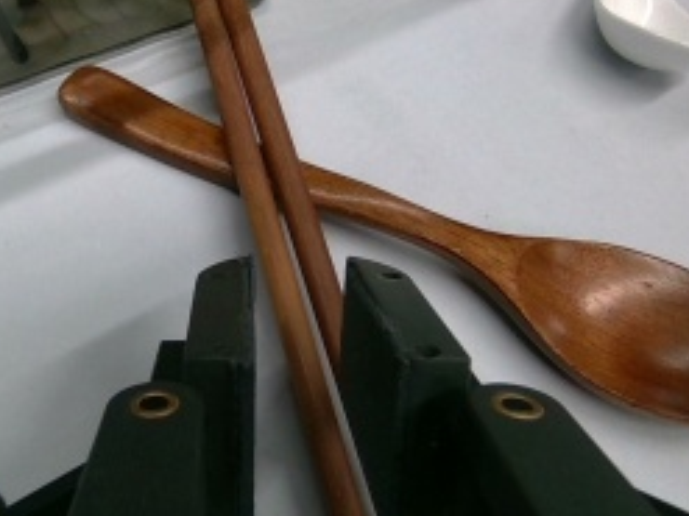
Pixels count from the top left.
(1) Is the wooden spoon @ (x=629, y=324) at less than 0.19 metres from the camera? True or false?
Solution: true
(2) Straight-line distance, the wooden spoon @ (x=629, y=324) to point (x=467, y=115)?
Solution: about 0.077 metres
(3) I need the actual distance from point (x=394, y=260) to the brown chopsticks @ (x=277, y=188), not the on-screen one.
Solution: about 0.034 metres
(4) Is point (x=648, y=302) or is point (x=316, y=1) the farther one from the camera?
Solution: point (x=316, y=1)
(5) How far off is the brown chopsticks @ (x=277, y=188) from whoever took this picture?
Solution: about 0.144 metres
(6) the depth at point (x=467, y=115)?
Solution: about 0.192 metres
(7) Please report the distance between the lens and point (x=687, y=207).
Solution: about 0.194 metres
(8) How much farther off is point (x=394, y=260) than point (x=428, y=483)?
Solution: about 0.076 metres
